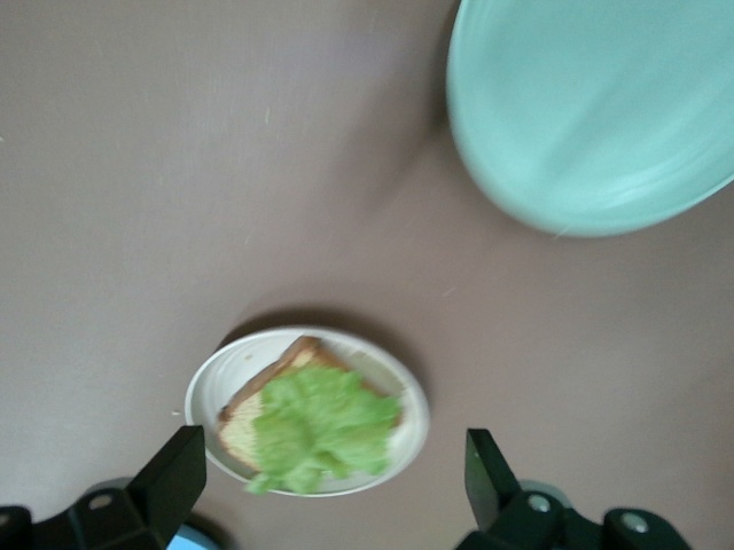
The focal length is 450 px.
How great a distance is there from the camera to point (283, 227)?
309 millimetres

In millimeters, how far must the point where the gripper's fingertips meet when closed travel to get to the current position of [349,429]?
202

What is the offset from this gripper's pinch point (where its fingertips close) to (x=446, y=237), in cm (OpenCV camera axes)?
(6.5, -8.7, 14.7)

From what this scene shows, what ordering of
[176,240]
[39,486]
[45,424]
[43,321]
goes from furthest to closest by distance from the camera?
[39,486]
[45,424]
[43,321]
[176,240]

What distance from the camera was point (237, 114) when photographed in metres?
0.271

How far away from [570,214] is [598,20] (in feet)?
0.352

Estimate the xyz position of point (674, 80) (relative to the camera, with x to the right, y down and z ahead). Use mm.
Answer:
(174, -112, 250)

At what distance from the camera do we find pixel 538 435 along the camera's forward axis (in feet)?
1.355

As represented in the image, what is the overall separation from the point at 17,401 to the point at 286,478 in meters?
0.258

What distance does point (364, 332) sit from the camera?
355mm

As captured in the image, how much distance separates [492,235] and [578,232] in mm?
55

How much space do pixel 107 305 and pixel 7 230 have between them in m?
0.083

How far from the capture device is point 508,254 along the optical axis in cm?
31.7

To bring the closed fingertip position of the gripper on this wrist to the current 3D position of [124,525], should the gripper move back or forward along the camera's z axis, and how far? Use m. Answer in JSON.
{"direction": "back", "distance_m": 0.066}

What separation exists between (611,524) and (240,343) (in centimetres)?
27.9

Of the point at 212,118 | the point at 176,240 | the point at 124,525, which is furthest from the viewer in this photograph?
the point at 176,240

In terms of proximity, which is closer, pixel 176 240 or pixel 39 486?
pixel 176 240

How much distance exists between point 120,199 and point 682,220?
0.385m

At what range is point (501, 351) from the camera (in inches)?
14.24

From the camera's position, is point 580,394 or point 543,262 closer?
point 543,262

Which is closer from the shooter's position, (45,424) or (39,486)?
(45,424)

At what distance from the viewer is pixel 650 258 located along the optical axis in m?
0.316

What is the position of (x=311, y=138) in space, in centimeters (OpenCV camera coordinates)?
(-3.7, -8.7, 27.8)

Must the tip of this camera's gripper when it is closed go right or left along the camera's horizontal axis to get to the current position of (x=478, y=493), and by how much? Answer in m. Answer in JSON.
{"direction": "right", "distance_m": 0.043}

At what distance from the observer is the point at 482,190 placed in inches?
11.53

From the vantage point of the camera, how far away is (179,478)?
0.128 meters

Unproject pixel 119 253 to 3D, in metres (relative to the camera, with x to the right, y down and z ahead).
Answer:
(-0.183, -0.017, 0.322)
